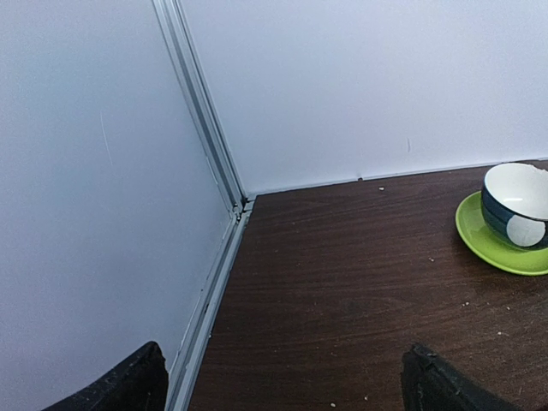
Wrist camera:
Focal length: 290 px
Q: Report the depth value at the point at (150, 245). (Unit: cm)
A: roughly 27.5 cm
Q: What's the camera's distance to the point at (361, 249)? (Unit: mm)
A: roughly 321 mm
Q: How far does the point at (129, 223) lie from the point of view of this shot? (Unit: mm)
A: roughly 251 mm
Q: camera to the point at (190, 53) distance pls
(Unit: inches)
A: roughly 14.9 in
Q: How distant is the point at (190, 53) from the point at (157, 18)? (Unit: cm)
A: roughly 7.8 cm
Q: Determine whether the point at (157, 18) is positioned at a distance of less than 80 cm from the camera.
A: yep
